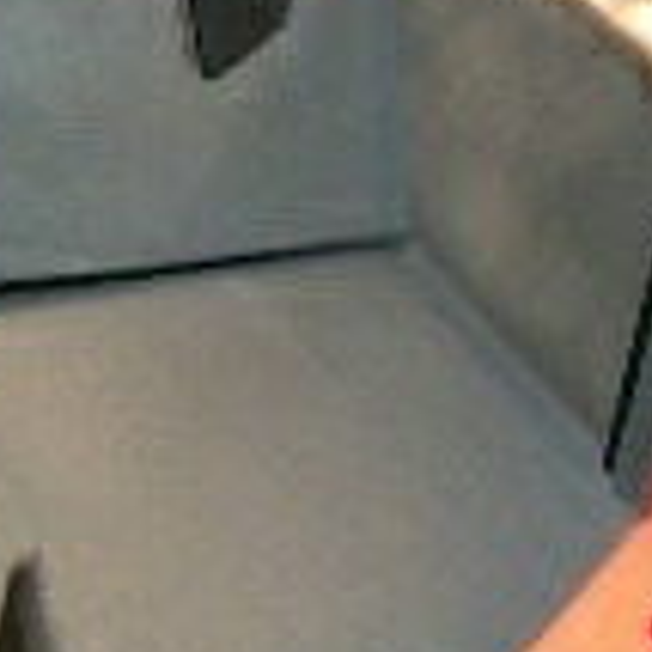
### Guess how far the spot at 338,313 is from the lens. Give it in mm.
543 mm

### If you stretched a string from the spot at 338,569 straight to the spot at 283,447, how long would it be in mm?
58 mm

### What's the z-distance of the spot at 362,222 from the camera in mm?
609 mm

